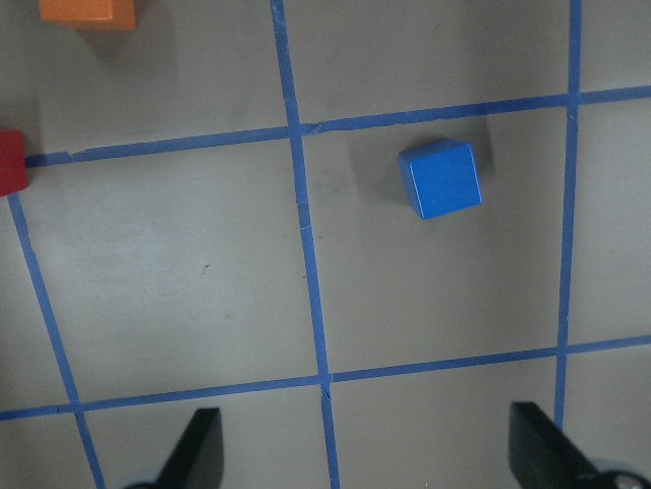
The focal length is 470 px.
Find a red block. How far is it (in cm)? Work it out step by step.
Position in the image: (12, 150)
Endpoints: (14, 130), (14, 192)
Apparent span = 192 - 130 = 62 px
Physical span ≈ 4.9 cm
Depth = focal length * physical span / apparent span = 470 * 4.9 / 62 = 37.1 cm
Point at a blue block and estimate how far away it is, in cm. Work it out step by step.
Position in the image: (439, 172)
Endpoints: (404, 187), (475, 168)
Apparent span = sqrt((475 - 404)^2 + (187 - 168)^2) = 73 px
Physical span ≈ 5.8 cm
Depth = focal length * physical span / apparent span = 470 * 5.8 / 73 = 37.3 cm
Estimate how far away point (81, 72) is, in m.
0.378
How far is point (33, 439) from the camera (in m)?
0.475
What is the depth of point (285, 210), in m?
0.418
